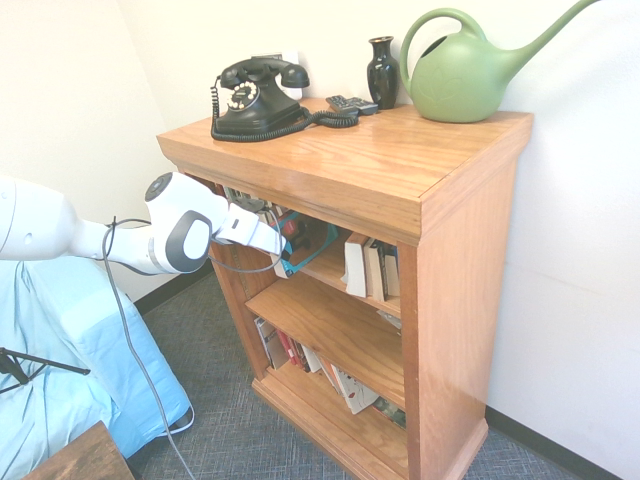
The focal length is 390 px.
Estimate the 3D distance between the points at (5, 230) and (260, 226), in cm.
38.7
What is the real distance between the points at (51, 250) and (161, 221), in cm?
17.3
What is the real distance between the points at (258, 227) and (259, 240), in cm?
2.6
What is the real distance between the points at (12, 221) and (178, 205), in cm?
24.0
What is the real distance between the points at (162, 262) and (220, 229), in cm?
12.7
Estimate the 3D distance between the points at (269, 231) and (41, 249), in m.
0.366
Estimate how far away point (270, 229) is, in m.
0.762
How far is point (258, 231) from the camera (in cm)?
75.4
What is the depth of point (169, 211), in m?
0.667
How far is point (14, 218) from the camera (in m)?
0.478
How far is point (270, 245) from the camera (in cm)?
76.5
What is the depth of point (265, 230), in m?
0.757
